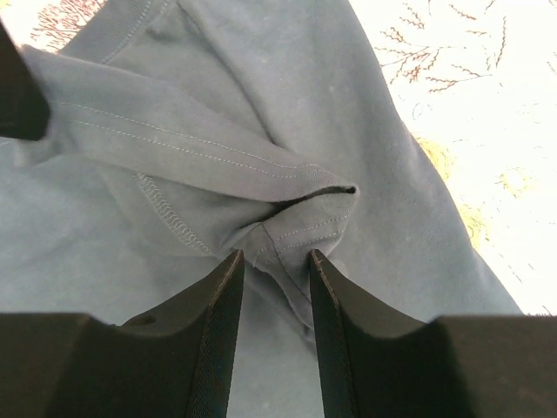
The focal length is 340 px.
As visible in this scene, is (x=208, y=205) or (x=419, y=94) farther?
(x=419, y=94)

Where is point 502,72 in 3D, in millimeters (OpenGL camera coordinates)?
(121, 76, -183)

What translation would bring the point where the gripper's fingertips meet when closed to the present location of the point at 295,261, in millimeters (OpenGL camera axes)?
(9, -3, -8)

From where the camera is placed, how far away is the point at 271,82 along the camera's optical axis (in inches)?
7.25

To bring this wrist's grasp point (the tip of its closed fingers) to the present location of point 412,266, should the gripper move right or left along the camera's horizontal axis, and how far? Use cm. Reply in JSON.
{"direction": "right", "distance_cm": 7.3}

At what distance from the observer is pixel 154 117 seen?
14.5cm

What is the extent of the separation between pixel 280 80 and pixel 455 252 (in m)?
0.128

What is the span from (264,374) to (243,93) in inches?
6.00

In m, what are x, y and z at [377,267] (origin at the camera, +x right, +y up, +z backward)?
(0.052, -0.029, -0.182)

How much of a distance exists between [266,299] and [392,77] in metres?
0.136

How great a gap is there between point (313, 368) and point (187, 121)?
142 mm

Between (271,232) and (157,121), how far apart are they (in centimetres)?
6.9

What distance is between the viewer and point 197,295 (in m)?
0.093

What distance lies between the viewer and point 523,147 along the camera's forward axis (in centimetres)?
18.3

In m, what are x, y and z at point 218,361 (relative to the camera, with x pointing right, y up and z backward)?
(-0.016, -0.039, -0.089)

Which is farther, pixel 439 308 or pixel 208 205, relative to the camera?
pixel 439 308

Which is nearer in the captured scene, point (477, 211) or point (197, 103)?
point (197, 103)

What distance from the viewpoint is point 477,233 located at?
183 millimetres

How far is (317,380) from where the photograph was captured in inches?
7.24

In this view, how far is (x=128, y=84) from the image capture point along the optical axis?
0.140 meters

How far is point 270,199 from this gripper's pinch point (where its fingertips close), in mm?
28

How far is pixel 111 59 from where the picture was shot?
0.607 ft

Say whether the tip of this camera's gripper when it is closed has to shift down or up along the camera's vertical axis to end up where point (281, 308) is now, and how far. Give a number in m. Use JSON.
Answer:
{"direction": "down", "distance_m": 0.031}

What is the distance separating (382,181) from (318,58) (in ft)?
0.243

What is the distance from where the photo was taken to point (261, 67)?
18.4cm
